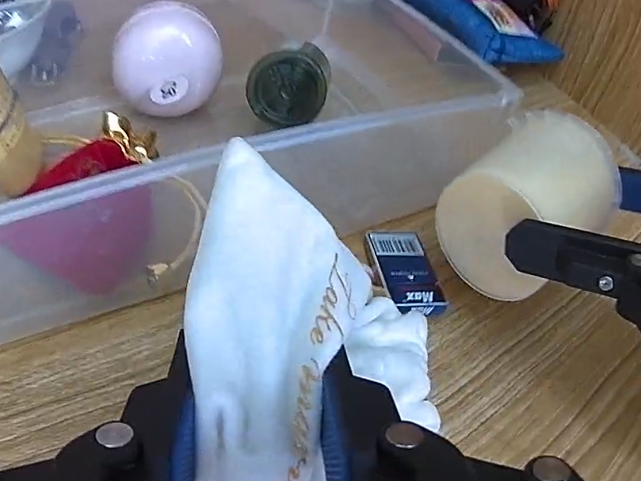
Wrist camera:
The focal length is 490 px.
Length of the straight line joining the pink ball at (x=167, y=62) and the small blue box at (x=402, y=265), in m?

0.152

